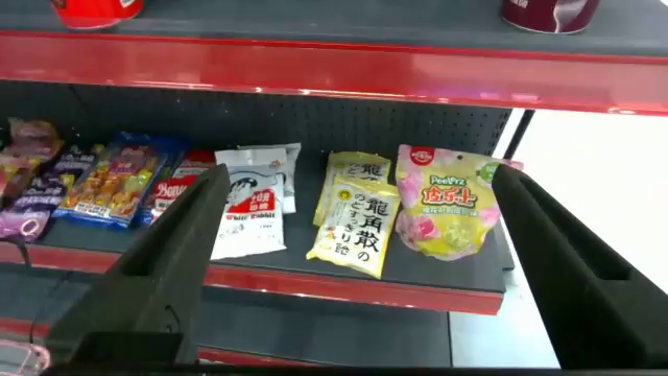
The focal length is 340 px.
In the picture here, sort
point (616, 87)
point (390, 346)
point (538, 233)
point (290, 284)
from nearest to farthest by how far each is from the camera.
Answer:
point (538, 233) → point (616, 87) → point (290, 284) → point (390, 346)

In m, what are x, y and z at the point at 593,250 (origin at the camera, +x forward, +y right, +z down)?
(0.086, 0.065, 0.015)

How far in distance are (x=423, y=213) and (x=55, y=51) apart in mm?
493

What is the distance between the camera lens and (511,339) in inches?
39.56

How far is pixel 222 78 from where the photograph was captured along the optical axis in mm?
279

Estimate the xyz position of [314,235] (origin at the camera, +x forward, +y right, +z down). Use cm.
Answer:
(64.5, -3.6, 8.6)

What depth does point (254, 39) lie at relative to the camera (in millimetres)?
266

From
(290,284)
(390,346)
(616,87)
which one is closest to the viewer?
(616,87)

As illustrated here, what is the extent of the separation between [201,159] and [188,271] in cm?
73.2

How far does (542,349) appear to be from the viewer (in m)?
0.994

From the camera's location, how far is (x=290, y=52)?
0.265 m

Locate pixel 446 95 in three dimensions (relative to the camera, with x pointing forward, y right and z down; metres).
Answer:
(0.268, 0.088, -0.074)

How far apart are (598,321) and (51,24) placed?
1.298 ft

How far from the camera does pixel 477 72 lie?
25.9 cm

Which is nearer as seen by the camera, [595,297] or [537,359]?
[595,297]

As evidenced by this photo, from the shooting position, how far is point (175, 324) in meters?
0.082

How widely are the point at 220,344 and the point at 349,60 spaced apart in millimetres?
915

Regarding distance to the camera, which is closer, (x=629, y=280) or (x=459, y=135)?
(x=629, y=280)

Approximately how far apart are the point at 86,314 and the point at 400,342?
3.279 feet

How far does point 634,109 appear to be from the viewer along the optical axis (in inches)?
10.13

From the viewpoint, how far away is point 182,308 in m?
0.086

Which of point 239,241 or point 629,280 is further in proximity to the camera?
point 239,241

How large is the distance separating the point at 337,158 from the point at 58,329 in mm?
702
